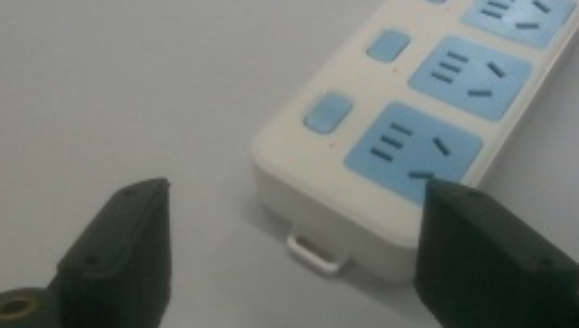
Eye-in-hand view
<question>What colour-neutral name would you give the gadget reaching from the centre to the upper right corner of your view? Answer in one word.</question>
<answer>Powerstrip</answer>
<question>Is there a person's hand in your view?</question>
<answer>No, there is no hand in view.</answer>
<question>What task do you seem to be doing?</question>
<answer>Reaching towards a power strip</answer>
<question>4 inches — is the power strip seen at column 424, row 102 closer than that to the camera? Return a boolean.</question>
<answer>False</answer>
<question>Checking: how far is the surface at column 44, row 100 from my camera right now? Report lengths in inches. Leave out the unit.</question>
<answer>9.0</answer>
<question>Relative to the camera, is the surface at column 258, row 66 farther off than the surface at column 485, row 229? Return a boolean.</question>
<answer>True</answer>
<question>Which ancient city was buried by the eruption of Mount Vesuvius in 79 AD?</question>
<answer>Pompeii</answer>
